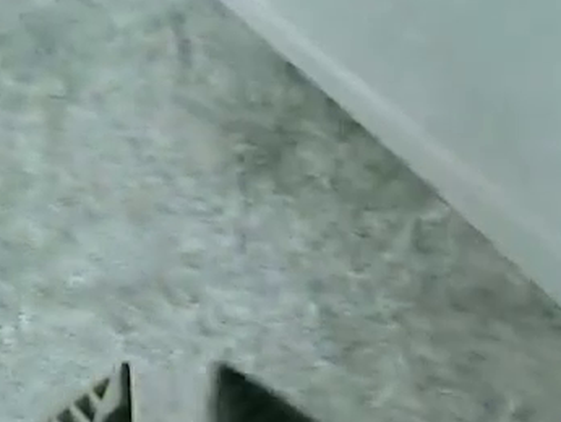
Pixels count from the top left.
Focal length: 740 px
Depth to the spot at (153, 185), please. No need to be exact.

about 7 in

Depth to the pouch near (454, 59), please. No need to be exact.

about 7 in

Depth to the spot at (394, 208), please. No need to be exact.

about 7 in

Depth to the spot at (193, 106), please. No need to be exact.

about 7 in

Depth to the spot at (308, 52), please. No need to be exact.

about 7 in

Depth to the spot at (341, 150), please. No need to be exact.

about 7 in

